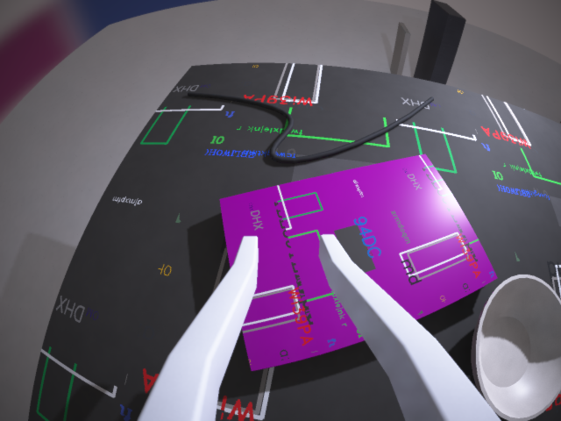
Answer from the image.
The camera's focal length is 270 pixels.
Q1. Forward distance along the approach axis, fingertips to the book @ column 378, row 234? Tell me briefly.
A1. Approx. 5.4 cm.

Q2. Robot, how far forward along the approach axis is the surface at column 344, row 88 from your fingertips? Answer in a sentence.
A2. The surface at column 344, row 88 is 25.3 cm ahead.

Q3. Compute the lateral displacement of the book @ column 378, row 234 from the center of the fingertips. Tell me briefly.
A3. 7.5 cm to the right.

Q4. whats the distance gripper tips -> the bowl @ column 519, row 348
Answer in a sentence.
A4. The bowl @ column 519, row 348 is 22.7 cm away.

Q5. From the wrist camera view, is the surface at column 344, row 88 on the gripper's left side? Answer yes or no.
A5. No

